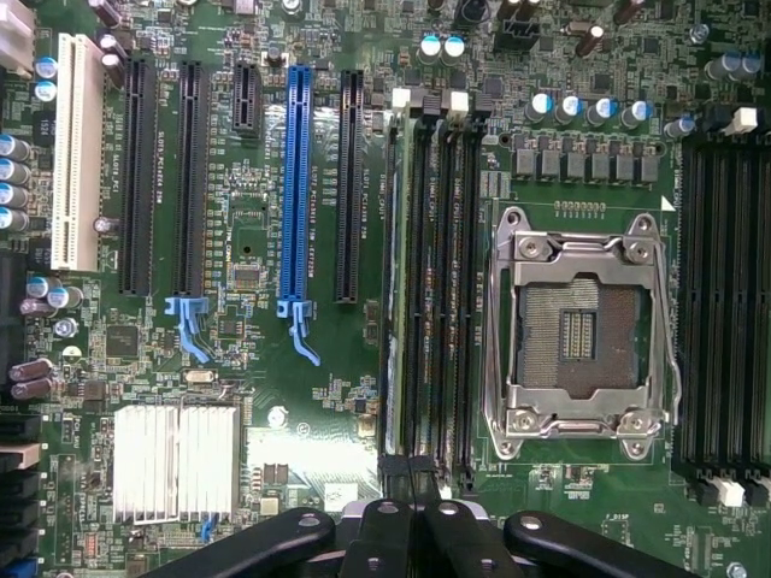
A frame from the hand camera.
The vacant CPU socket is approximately 4.9 centimetres in width.
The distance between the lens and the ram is 19.3 centimetres.
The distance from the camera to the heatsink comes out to 18.0 centimetres.
